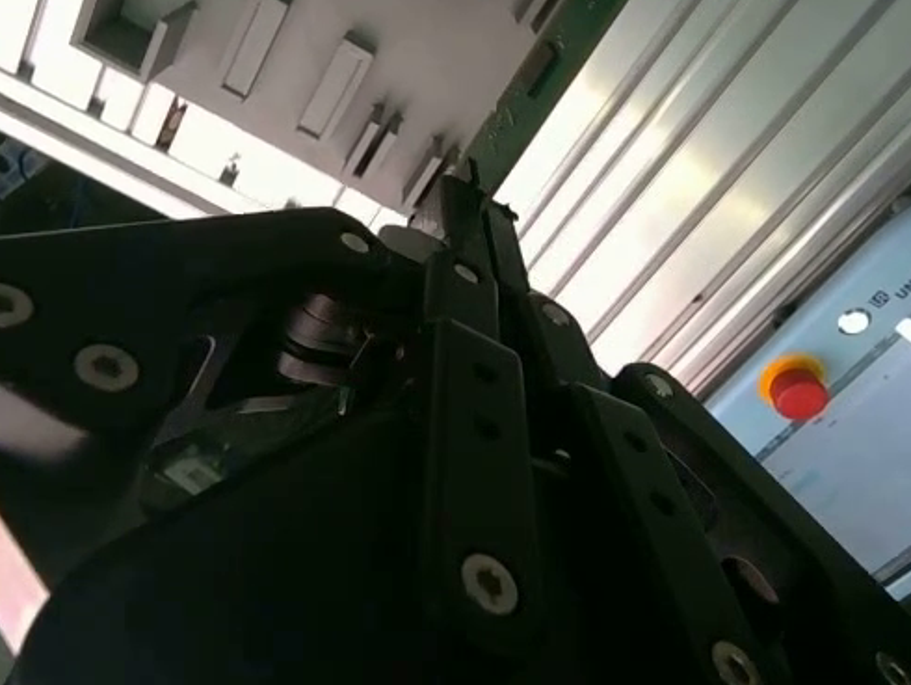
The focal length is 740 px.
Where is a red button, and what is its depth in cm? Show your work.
Position in the image: (800, 395)
Endpoints: (786, 370), (809, 417)
Apparent span = sqrt((809 - 786)**2 + (417 - 370)**2) = 52 px
Real span ~ 2.9 cm
Depth = focal length * real span / apparent span = 740 * 2.9 / 52 = 41.3 cm
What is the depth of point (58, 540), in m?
0.068
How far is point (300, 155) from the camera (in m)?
0.402
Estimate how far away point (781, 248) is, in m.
0.425
